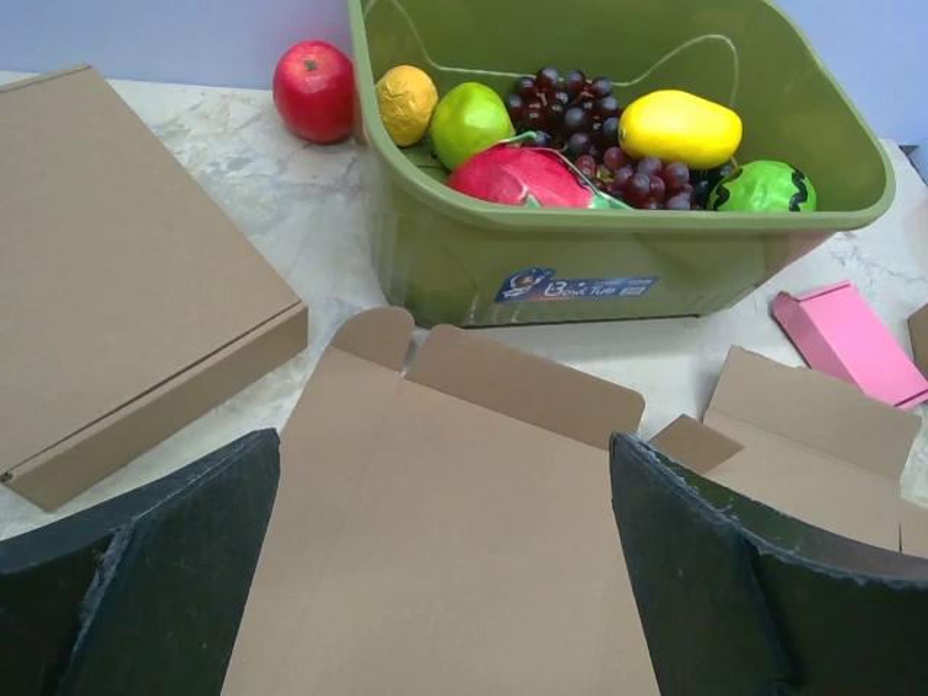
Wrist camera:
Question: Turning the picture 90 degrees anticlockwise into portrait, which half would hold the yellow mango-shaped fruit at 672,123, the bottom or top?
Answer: top

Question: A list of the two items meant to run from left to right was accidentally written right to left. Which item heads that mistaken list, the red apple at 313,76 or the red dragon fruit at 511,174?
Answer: the red dragon fruit

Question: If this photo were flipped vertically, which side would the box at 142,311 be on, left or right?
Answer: left

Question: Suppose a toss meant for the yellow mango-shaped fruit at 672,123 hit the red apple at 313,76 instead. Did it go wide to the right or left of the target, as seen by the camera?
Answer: left

